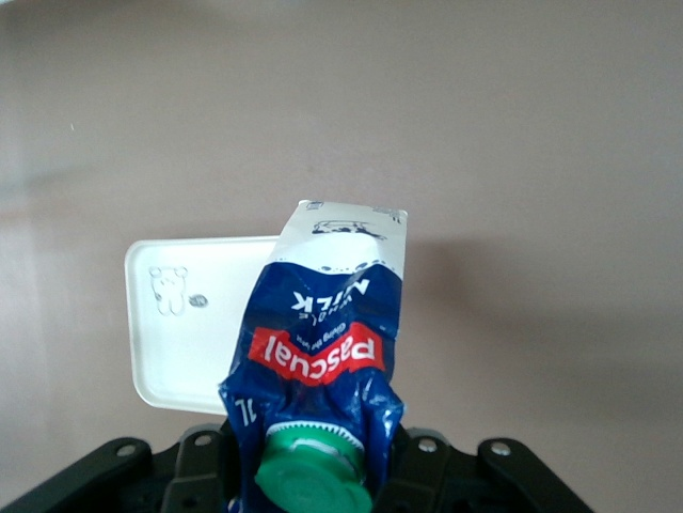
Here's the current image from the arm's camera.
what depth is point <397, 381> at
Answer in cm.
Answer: Approximately 46.0 centimetres.
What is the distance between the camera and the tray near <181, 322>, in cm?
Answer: Approximately 54.2 centimetres.
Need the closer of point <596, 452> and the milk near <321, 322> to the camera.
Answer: The milk near <321, 322>.
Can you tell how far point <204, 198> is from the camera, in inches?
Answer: Approximately 20.4 inches.
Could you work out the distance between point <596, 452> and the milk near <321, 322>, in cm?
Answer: Approximately 39.6 centimetres.
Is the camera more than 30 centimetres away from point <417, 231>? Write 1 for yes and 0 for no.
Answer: 1
